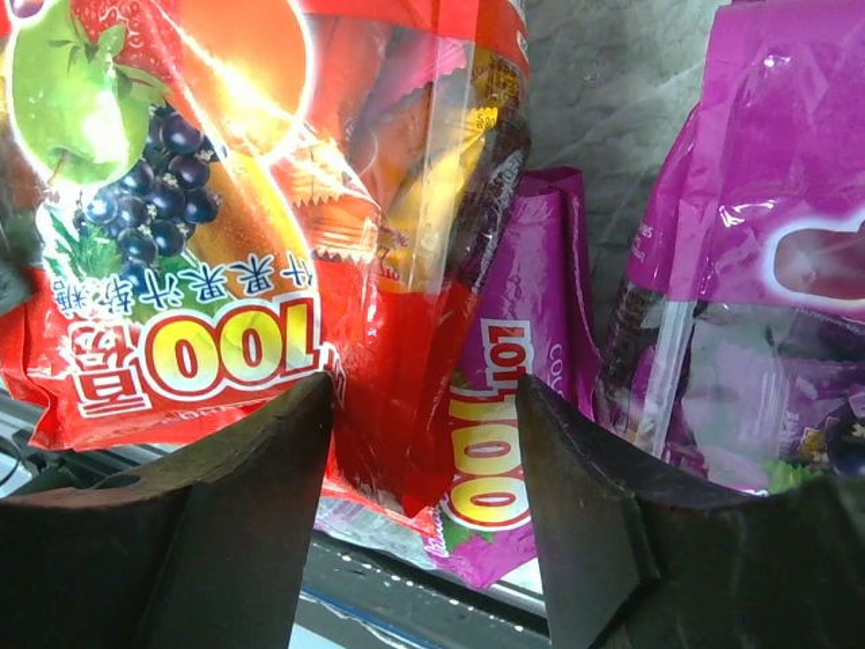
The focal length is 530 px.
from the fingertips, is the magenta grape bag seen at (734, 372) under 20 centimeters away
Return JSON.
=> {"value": true}
